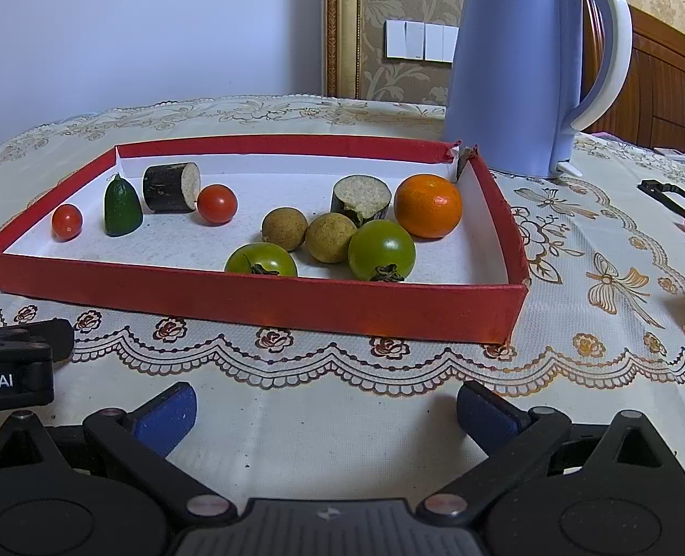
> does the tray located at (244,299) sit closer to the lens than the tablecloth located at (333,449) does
No
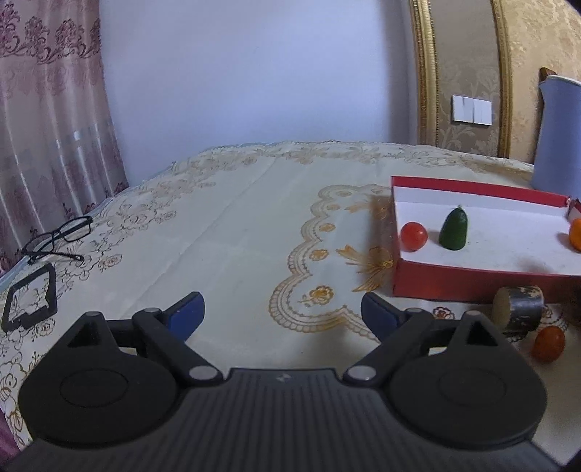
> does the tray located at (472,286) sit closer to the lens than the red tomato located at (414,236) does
Yes
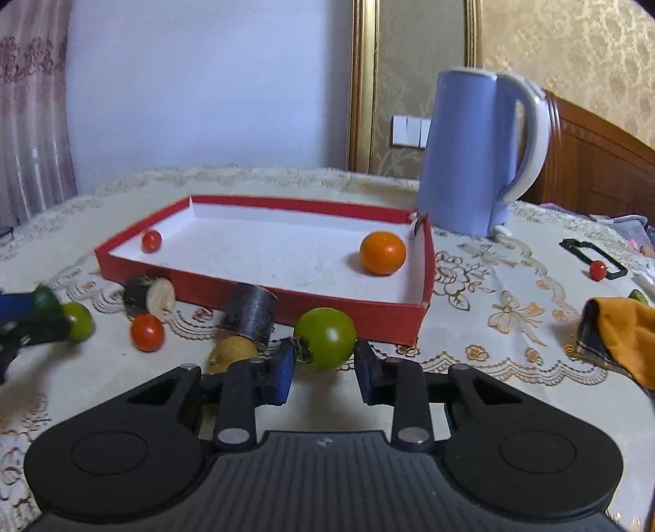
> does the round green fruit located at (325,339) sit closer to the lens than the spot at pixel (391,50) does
Yes
